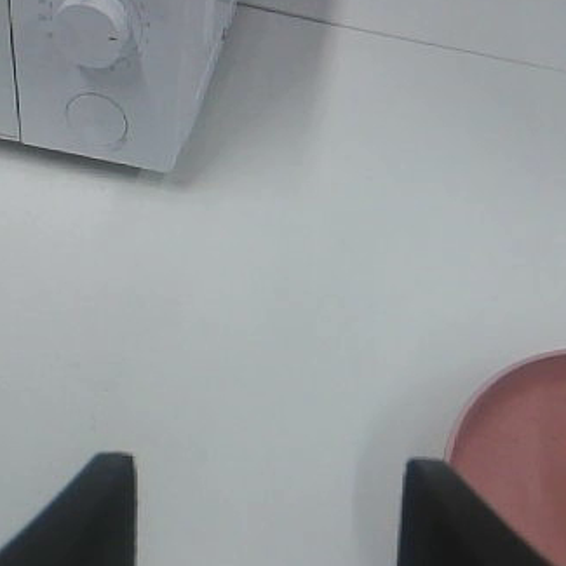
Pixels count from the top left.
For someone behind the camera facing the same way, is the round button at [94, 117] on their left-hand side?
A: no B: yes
B
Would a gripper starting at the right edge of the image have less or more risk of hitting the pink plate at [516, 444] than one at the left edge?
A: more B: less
A
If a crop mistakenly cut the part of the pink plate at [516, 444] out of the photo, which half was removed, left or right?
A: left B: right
B
